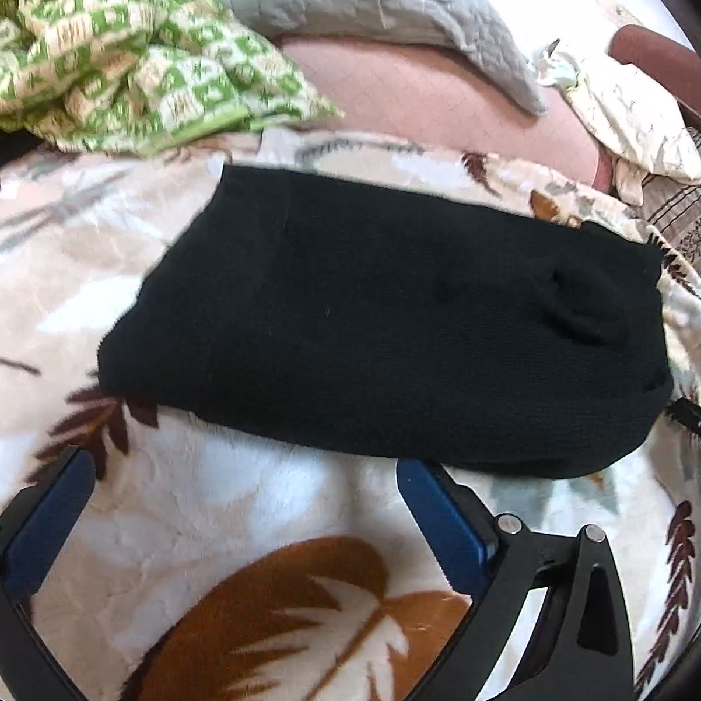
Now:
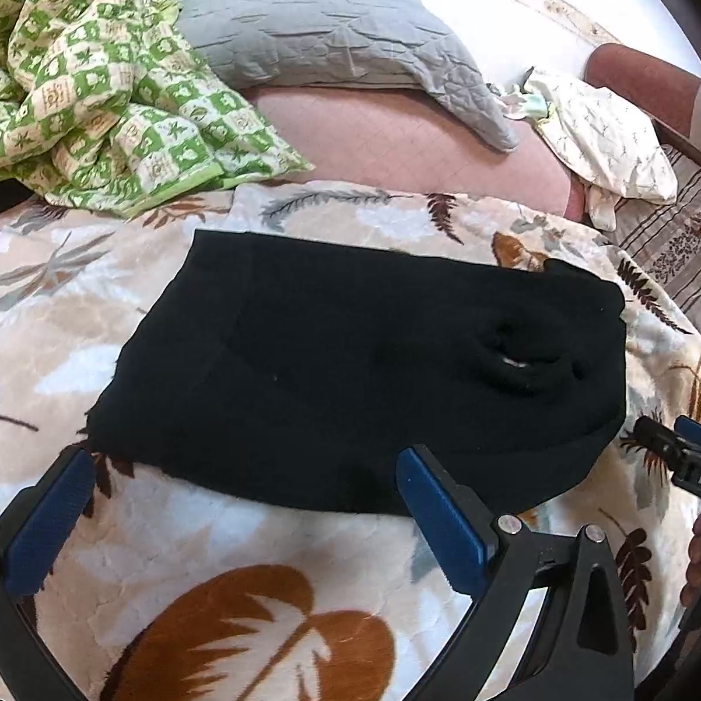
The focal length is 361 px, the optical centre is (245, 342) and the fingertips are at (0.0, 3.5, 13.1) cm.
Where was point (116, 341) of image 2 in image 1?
[134, 273]
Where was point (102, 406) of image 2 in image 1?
[118, 343]
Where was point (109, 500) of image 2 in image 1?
[127, 458]
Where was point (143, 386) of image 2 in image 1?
[169, 316]
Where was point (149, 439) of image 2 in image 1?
[177, 382]
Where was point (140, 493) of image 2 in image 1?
[166, 447]
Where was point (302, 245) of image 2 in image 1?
[340, 184]
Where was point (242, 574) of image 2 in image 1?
[298, 552]
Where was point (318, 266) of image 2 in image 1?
[359, 204]
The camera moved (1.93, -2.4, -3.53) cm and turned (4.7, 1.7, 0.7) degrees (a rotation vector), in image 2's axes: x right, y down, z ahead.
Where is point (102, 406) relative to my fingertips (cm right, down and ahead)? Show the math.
Match in image 1: (118, 343)
Lens distortion: too large to triangulate
Depth by eye ≈ 19.6 cm
Right of the camera ≈ -8.3 cm
Down from the camera ≈ 3.7 cm
Offset = (right, down, depth) - fingertips = (-8.3, 3.7, 19.6) - (0.0, 3.5, 13.1) = (-8.3, 0.2, 6.5) cm
Would closing now pinch that exact spot? no
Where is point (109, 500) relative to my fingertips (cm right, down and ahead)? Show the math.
Match in image 1: (127, 458)
Lens distortion: too large to triangulate
Depth by eye ≈ 17.1 cm
Right of the camera ≈ -7.3 cm
Down from the camera ≈ 8.5 cm
Offset = (right, down, depth) - fingertips = (-7.3, 8.5, 17.1) - (0.0, 3.5, 13.1) = (-7.3, 5.0, 4.0) cm
Would closing now pinch that exact spot? no
